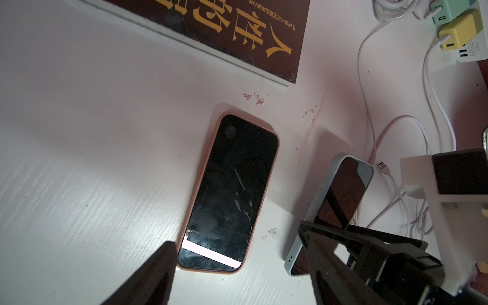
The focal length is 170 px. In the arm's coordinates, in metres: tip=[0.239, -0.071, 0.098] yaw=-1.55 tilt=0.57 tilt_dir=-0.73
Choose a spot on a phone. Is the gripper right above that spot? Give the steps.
Phone: at (227, 197)
Where the gripper would land: (209, 199)
Error right in the picture ≈ 0.020 m
Error up in the picture ≈ 0.000 m
Picture right, in the arm's axes = (cos(yaw), sin(yaw)) = (cos(-1.55), sin(-1.55)) = (0.021, -1.000)
Picture up, in the arm's axes = (-sin(yaw), cos(yaw)) = (1.000, 0.021)
Move = error right × picture right + error up × picture up = 0.020 × (0.021, -1.000) + 0.000 × (1.000, 0.021) = (0.000, -0.020) m
Goal = tip + move = (0.239, -0.071) + (0.000, -0.020) = (0.239, -0.091) m
Length of the move = √(0.000² + (-0.020)²) = 0.02000 m
Lined up (within 0.02 m)? 0.02000 ≥ 0.02, so no
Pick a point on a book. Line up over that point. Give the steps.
Book: at (251, 33)
Where the gripper would land: (209, 199)
Error right in the picture ≈ 0.042 m
Error up in the picture ≈ 0.154 m
Picture right, in the arm's axes = (cos(yaw), sin(yaw)) = (cos(-1.55), sin(-1.55)) = (0.021, -1.000)
Picture up, in the arm's axes = (-sin(yaw), cos(yaw)) = (1.000, 0.021)
Move = error right × picture right + error up × picture up = 0.042 × (0.021, -1.000) + 0.154 × (1.000, 0.021) = (0.155, -0.039) m
Goal = tip + move = (0.239, -0.071) + (0.155, -0.039) = (0.394, -0.110) m
Length of the move = √(0.155² + (-0.039)²) = 0.160 m
Already lined up (within 0.02 m)? 0.160 ≥ 0.02, so no
